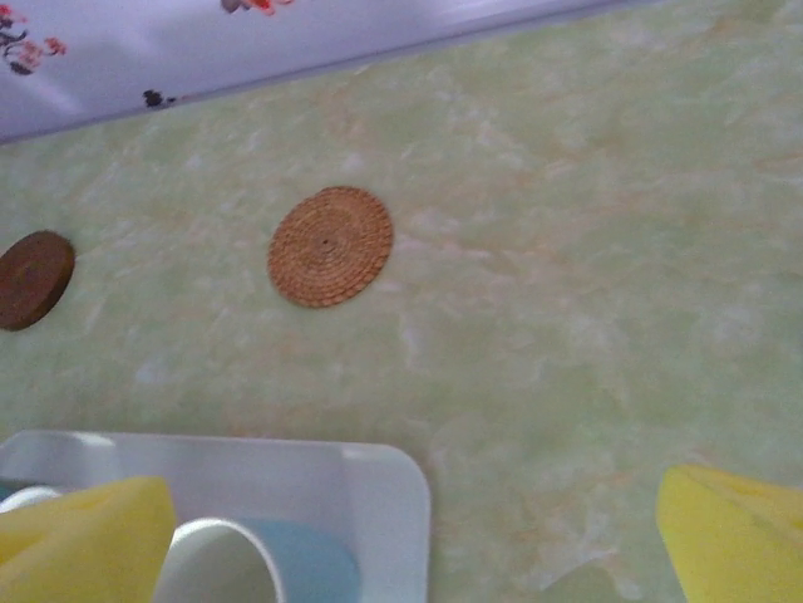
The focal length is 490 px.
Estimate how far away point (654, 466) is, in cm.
26.2
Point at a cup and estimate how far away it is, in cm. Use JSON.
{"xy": [221, 559], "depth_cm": 25.1}
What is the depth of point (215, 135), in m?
0.50
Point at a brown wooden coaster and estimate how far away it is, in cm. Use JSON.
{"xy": [38, 264], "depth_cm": 49.6}
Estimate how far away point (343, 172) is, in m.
0.42
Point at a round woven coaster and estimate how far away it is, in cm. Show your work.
Location: (330, 245)
Endpoints: (283, 294), (378, 199)
Apparent span = √((378 − 283)² + (294 − 199)²) = 134 px
Real span ≈ 10.7 cm
Distance = focal length × real span ÷ apparent span = 490 × 10.7 ÷ 134 = 39.1 cm
